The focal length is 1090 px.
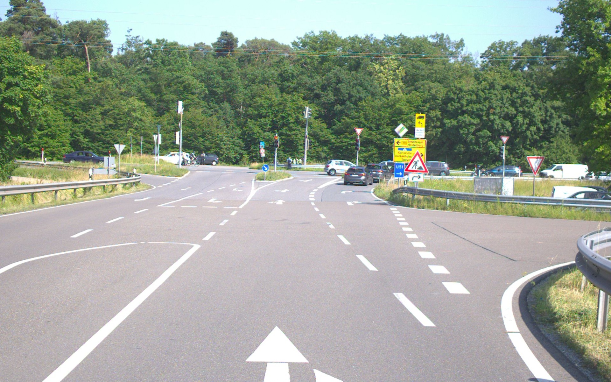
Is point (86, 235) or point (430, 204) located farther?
point (430, 204)

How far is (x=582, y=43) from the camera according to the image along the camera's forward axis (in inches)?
1664

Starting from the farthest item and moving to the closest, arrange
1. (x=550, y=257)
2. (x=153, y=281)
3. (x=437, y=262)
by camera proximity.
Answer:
(x=550, y=257)
(x=437, y=262)
(x=153, y=281)

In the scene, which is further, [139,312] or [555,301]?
[555,301]

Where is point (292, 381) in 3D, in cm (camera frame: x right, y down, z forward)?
(-8, 140, 793)

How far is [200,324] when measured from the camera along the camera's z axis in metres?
10.8

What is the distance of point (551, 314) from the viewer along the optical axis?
11838 mm

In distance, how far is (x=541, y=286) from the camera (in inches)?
603

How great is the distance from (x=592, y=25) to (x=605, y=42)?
2.61ft

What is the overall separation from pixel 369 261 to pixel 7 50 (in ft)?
173

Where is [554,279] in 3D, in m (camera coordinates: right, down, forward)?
(3.75, 1.37, 16.29)

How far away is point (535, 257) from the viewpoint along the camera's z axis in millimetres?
20938

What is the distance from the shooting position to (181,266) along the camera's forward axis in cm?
1677

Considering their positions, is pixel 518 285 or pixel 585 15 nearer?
pixel 518 285

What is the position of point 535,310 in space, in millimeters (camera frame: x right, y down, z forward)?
(2654, 1398, 12485)

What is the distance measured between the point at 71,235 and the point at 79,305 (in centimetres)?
1208

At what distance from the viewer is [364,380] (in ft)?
26.3

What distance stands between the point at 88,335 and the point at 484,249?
552 inches

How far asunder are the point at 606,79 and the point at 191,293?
29861mm

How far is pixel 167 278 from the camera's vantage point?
15.1 meters

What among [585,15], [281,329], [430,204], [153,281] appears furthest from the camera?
[430,204]

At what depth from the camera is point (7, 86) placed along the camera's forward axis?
2558 inches

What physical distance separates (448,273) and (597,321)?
621 centimetres
